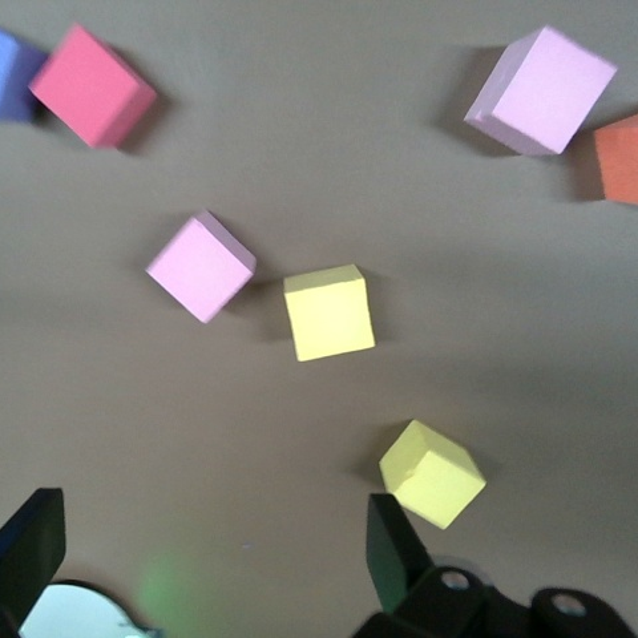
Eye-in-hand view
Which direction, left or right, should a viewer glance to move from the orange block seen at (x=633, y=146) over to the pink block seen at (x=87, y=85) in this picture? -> left
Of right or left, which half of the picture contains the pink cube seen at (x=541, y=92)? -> right
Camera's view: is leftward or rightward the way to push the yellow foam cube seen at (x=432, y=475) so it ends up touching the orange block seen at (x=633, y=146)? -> rightward
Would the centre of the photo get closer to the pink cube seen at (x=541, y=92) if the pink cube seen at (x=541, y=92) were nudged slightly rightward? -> no
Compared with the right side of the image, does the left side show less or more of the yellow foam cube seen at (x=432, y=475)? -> less
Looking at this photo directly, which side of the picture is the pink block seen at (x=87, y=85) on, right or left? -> left
